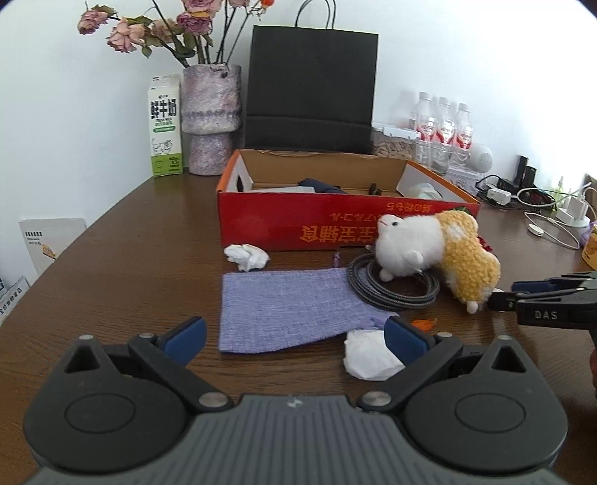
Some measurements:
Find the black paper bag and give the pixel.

(x=310, y=86)

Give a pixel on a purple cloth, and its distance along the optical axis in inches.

(x=284, y=310), 9 inches

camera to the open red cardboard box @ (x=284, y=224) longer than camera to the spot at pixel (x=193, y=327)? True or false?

True.

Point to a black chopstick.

Not in frame.

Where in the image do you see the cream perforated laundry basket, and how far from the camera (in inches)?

Not in this picture.

